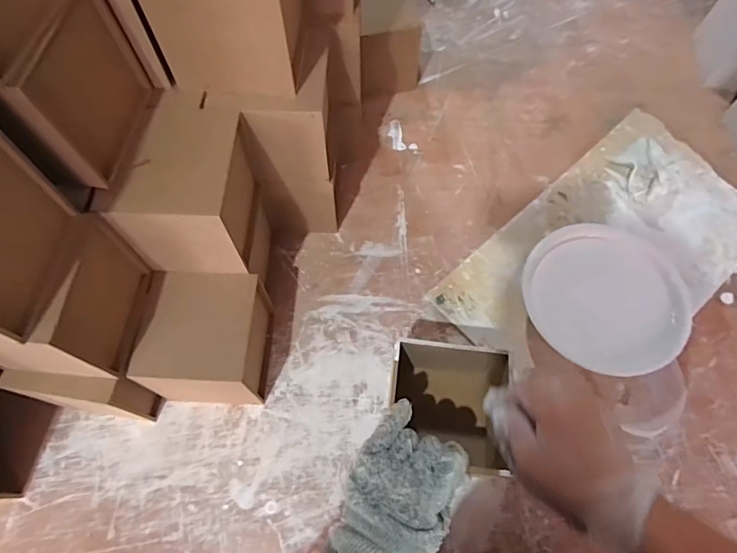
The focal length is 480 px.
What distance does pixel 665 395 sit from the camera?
0.54 metres

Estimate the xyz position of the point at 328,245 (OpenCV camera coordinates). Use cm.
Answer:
(-5.3, -4.0, 61.8)

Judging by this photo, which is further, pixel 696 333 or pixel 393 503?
pixel 696 333

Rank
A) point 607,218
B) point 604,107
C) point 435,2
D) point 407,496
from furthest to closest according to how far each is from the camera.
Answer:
point 435,2 → point 604,107 → point 607,218 → point 407,496

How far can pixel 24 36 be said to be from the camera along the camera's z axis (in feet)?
0.97

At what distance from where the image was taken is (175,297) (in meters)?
0.48

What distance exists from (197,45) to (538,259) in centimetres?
41.3

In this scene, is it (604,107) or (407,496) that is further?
(604,107)

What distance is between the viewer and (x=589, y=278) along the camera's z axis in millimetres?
546

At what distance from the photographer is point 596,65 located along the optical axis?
738 mm

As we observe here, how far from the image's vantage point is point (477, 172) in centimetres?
66.3

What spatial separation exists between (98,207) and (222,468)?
0.980ft

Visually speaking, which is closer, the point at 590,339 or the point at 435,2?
the point at 590,339

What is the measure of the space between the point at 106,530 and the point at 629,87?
2.924 ft

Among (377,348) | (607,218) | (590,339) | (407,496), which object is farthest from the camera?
(607,218)

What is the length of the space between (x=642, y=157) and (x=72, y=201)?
0.67 m

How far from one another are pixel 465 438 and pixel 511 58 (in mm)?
574

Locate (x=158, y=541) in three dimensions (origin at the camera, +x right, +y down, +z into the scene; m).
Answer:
(-0.216, 0.272, 0.482)

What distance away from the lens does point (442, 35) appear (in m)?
0.77

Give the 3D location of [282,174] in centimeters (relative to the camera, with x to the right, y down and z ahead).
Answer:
(-9.3, -11.0, 51.3)

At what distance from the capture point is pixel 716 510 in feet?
1.62

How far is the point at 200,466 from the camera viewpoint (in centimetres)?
51.0

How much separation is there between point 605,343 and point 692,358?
0.14m
